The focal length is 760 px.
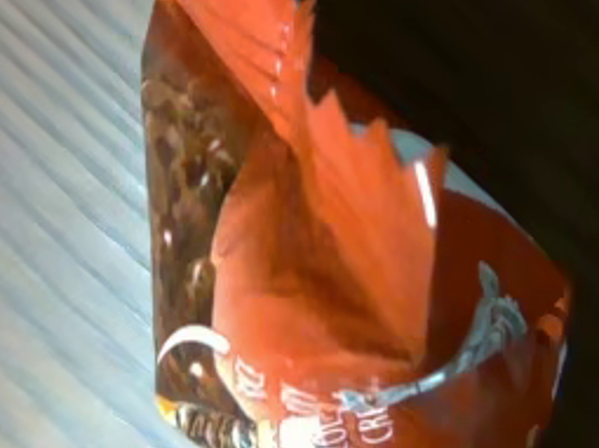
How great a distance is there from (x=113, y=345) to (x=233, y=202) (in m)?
0.048

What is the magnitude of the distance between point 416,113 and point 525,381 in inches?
1.19

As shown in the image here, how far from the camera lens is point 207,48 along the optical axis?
0.242 feet

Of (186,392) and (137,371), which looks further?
(137,371)

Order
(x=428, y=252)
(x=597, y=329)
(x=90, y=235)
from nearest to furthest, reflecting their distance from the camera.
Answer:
(x=428, y=252) → (x=597, y=329) → (x=90, y=235)

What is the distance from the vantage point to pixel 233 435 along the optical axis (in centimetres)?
7.1

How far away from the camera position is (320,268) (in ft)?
0.207

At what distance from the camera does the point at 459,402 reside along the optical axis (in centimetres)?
6.0

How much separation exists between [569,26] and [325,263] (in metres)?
0.032

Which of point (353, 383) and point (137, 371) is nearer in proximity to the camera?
point (353, 383)

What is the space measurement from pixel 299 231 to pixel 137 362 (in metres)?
0.053

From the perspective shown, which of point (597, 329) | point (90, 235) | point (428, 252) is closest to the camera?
point (428, 252)

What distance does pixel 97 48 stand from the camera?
92 millimetres

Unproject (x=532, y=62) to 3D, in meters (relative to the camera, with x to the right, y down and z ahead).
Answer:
(0.022, -0.016, 0.072)

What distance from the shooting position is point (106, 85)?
0.306ft

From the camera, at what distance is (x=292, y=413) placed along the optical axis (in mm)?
64

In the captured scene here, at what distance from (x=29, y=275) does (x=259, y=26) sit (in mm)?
59

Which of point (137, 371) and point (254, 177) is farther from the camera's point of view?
point (137, 371)

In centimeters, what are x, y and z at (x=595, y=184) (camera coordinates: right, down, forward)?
(3.0, -0.4, 7.3)

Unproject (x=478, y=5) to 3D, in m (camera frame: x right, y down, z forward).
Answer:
(0.017, -0.021, 0.072)

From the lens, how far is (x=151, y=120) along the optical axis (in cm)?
7.8

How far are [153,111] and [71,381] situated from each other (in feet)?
0.178

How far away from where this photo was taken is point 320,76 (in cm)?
6.5
